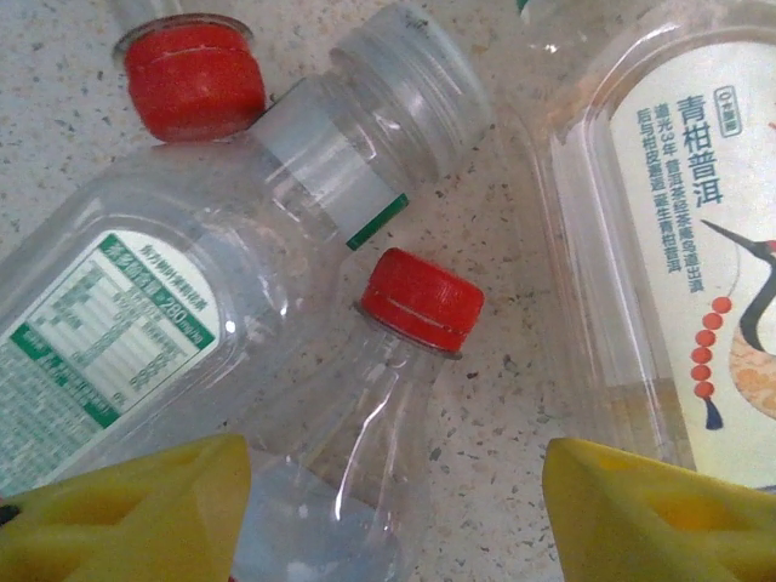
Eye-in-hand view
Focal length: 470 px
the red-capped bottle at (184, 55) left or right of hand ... left
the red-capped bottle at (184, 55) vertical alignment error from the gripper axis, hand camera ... up: 7.2 centimeters
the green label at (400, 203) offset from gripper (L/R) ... right: 0.1 centimeters
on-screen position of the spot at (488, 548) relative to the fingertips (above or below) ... below
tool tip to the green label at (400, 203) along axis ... 4.4 centimeters
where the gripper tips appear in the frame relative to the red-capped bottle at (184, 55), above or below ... below
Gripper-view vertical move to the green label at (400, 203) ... up
